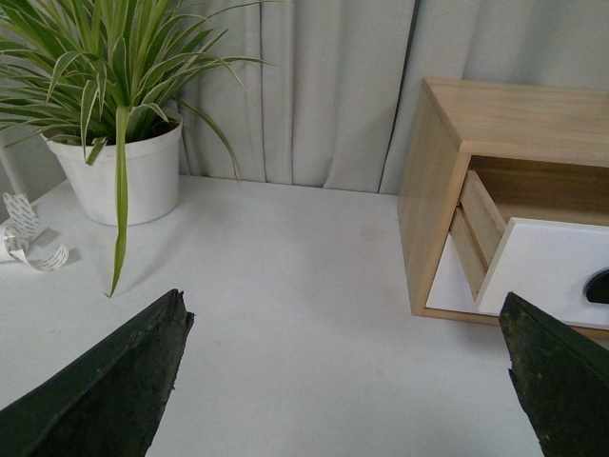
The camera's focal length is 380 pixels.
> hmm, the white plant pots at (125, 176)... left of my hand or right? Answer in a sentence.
Relative to the end effector, the white plant pots at (125, 176) falls on the left.
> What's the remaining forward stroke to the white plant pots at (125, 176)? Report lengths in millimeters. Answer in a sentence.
The along-axis distance from the fingertips to the white plant pots at (125, 176) works out to 305 mm.
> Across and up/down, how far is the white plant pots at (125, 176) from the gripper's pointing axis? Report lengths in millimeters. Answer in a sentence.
In the gripper's own frame, pointing the fingers straight at the white plant pots at (125, 176) calls for a shift of 203 mm to the left and 83 mm down.
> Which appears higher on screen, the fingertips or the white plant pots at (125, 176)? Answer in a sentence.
In the picture, the white plant pots at (125, 176) appears higher than the fingertips.
